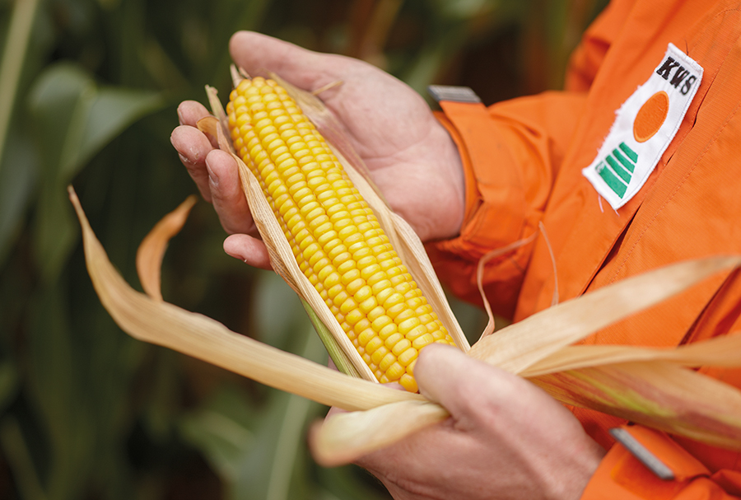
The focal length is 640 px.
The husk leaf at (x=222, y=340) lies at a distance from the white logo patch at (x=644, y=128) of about 233 mm.
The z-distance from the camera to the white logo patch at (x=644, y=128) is 326 mm.
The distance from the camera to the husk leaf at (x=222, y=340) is 280 mm.
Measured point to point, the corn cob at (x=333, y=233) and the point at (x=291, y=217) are 27 mm apart.
